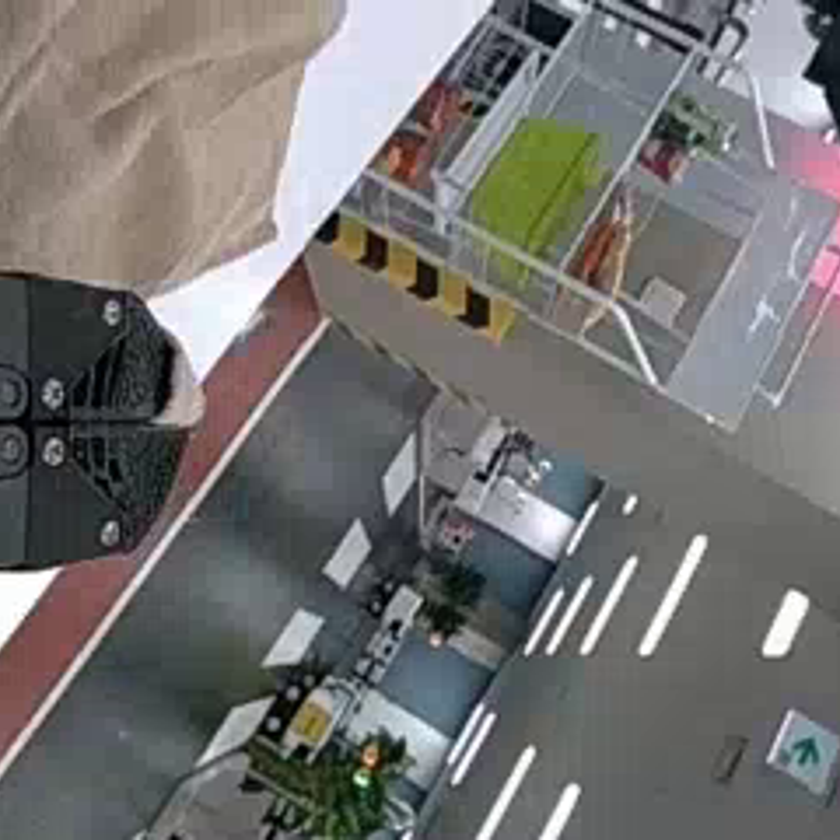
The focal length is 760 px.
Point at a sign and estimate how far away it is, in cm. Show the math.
Pixel: (810, 743)
Edges: (777, 737), (835, 770)
Span in pixels = sqrt((835 - 777)^2 + (770 - 737)^2) = 67 px
Physical span: about 24.0 cm
Depth = focal length * physical span / span in pixels = 760 * 24.0 / 67 = 272.2 cm
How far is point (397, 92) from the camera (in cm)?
69.6
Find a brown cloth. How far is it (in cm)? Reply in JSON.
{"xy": [47, 134], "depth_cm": 34.9}
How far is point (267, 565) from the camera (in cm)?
477.7
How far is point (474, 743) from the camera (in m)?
12.211
